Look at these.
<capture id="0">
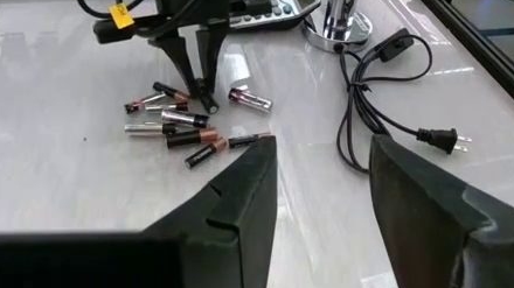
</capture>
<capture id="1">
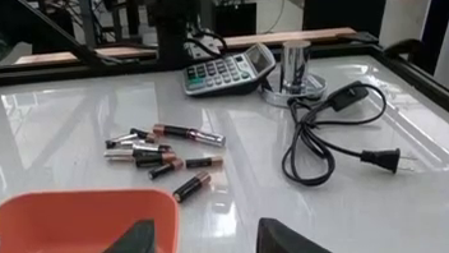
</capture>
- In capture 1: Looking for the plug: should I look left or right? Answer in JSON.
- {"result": "right"}
